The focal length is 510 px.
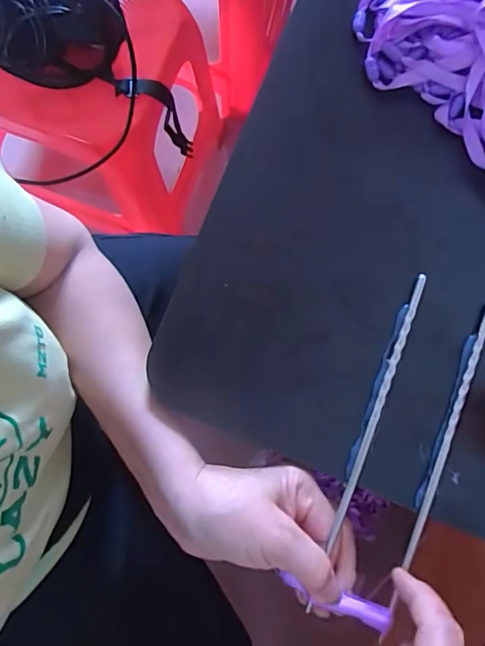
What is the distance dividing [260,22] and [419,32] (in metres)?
0.668

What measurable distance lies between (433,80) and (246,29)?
69.3 centimetres

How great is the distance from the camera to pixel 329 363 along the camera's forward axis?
35.2 centimetres

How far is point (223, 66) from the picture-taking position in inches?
40.52

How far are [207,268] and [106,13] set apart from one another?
420 mm

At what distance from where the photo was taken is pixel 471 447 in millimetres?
356

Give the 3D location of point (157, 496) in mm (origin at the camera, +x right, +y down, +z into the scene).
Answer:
(-54, 108, 334)

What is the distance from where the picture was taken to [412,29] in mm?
347

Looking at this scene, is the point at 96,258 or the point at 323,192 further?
the point at 96,258

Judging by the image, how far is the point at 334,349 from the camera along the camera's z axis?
13.88 inches

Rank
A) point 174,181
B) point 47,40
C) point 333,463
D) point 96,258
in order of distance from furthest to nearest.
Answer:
point 174,181 > point 47,40 > point 96,258 > point 333,463

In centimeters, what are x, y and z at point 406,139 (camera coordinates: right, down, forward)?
(11.8, -13.2, 36.6)

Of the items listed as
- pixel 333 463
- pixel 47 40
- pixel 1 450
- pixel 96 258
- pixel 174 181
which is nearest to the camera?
pixel 1 450

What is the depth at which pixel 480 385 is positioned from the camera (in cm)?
35.6

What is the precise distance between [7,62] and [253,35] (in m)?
0.526

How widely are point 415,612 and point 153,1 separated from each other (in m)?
0.738

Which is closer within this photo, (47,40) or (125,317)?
(125,317)

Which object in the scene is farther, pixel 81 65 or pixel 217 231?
pixel 81 65

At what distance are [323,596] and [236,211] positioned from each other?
9.74 inches

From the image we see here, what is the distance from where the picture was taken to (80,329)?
14.05 inches

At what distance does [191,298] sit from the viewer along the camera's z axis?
1.144 feet

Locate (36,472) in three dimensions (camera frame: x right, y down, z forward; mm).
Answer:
(-129, 93, 326)

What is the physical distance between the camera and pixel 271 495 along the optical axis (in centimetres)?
32.7
